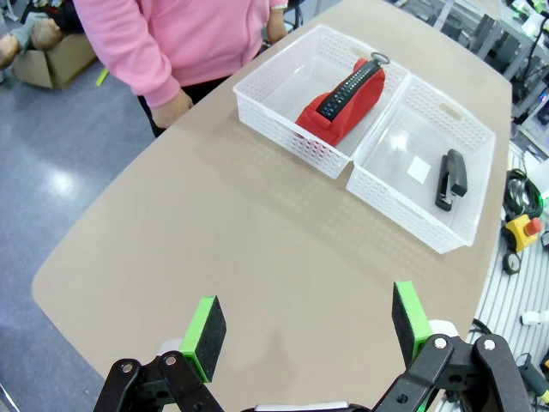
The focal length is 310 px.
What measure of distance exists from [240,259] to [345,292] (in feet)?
0.497

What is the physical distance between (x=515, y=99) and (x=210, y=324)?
2.790 m

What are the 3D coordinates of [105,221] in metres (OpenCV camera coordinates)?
(-0.253, 0.015, 0.414)

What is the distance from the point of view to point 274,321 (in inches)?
15.27

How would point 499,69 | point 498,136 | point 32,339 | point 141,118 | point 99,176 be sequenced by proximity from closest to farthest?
point 498,136 < point 32,339 < point 99,176 < point 141,118 < point 499,69

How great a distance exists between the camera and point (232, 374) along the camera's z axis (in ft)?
1.152

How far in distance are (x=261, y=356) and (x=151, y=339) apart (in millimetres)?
143

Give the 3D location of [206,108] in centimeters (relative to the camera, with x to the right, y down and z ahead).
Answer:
(-12.3, -18.2, 52.3)

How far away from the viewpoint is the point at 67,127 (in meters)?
1.544

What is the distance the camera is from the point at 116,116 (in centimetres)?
160.7

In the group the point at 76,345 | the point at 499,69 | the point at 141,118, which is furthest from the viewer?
the point at 499,69

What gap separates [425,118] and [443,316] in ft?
1.298

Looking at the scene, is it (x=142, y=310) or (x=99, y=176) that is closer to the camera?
(x=142, y=310)

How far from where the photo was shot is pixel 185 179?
0.459 m

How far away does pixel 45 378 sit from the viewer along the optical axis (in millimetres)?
979

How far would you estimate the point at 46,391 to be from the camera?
0.952 metres

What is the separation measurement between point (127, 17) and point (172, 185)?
29.2 centimetres

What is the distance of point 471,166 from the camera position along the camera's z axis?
536 millimetres

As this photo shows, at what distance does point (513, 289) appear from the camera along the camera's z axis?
0.594 m

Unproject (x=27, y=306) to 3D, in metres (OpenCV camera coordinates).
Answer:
(-1.191, 0.460, 1.104)

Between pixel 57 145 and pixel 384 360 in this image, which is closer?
pixel 384 360

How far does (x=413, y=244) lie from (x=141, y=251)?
41.1cm

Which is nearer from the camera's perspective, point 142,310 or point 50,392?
point 142,310
